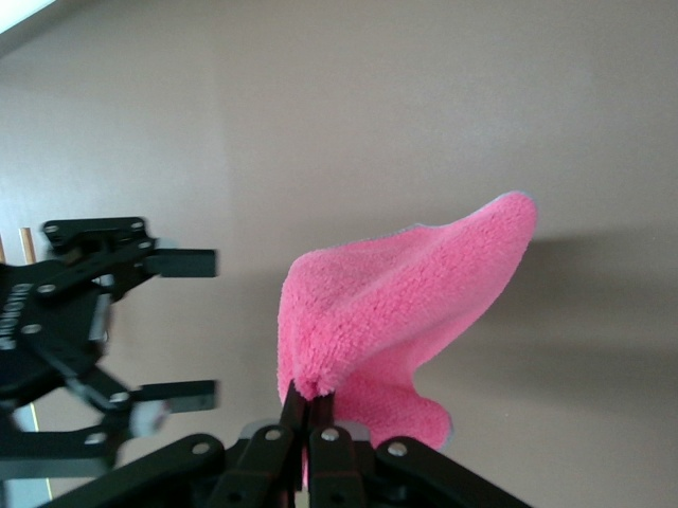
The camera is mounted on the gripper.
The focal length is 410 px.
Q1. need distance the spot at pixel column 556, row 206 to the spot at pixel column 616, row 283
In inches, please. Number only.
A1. 3.5

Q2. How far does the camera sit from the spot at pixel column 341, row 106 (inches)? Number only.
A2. 19.3

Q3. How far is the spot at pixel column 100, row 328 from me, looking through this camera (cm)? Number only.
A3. 24.0

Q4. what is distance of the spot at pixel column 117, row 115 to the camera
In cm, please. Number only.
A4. 70.2

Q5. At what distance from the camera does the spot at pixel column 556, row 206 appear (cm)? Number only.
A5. 39.3

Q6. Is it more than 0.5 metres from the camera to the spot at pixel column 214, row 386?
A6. No.

